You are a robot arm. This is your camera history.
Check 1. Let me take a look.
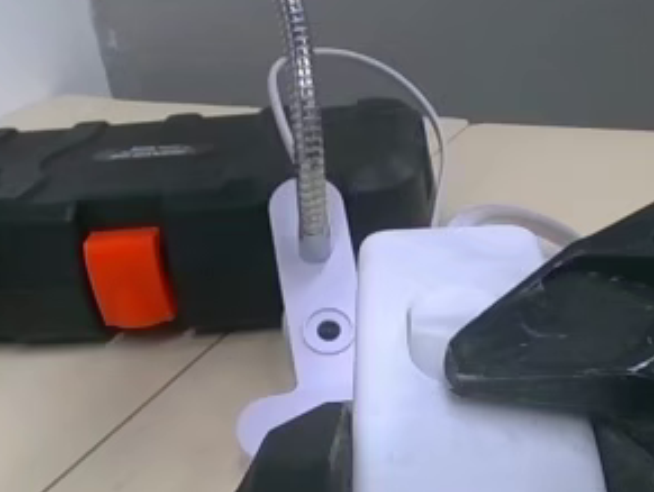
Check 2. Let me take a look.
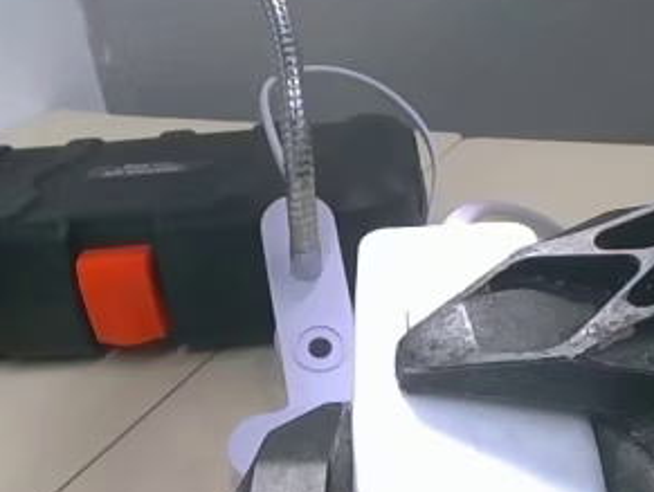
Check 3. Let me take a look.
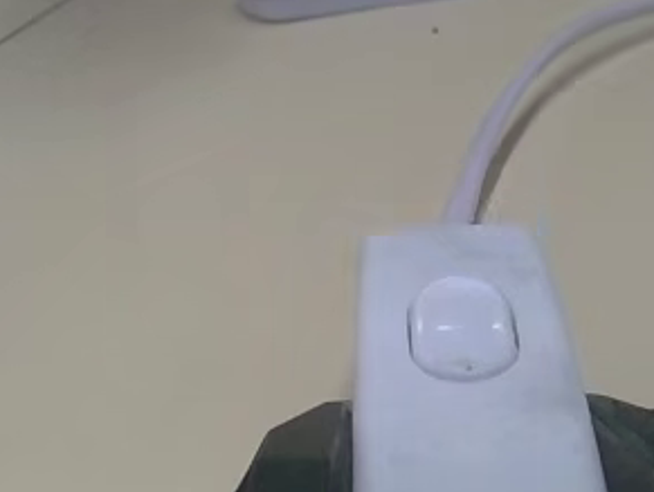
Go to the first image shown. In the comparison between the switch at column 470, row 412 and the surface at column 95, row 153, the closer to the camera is the switch at column 470, row 412.
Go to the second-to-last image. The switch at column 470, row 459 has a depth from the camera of 3.2in.
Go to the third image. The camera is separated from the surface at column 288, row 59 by 9.4in.
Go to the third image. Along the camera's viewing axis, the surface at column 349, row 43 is 9.5in out.
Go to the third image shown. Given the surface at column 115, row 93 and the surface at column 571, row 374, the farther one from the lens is the surface at column 115, row 93.
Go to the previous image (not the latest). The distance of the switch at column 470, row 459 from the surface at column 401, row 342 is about 0.6in.
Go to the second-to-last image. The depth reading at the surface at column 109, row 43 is 34.7in.
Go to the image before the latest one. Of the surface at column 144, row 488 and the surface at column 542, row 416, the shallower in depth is the surface at column 542, row 416.
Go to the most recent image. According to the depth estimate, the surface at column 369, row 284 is 4.1in from the camera.
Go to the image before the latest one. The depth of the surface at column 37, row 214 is 14.9in.
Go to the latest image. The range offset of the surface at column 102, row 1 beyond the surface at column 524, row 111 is 3.4in.
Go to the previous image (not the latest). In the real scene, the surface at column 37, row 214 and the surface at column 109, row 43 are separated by 21.2in, point to point.
